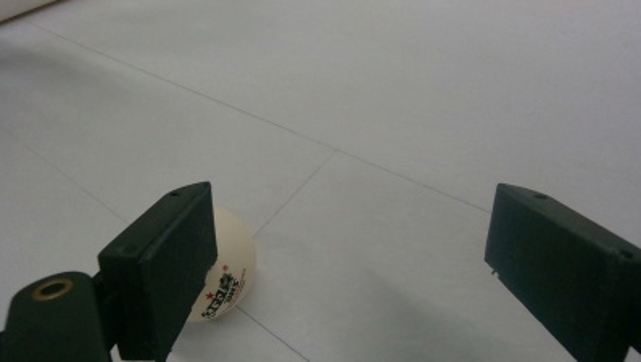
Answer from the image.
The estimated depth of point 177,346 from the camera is 12.2 cm.
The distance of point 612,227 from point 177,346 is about 17.7 cm.
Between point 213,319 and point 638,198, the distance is 18.6 cm.
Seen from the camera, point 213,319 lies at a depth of 13.0 cm.
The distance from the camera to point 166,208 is 7.7 cm.
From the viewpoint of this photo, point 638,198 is 15.3 cm away.
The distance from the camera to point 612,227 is 14.4 cm.
